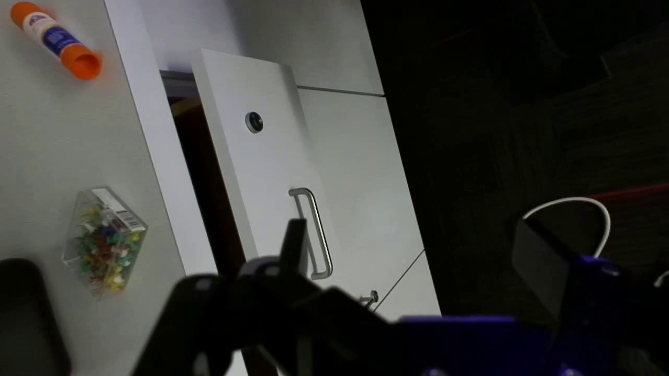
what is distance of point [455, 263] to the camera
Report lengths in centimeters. That's 113.6 cm.
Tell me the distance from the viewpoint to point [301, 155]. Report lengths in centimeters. Depth: 49.9 cm.
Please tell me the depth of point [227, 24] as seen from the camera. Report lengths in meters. Looks like 0.538 m.
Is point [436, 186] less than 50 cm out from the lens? nope
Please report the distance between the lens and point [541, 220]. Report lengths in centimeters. 101.0 cm or so.
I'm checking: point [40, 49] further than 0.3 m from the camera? yep
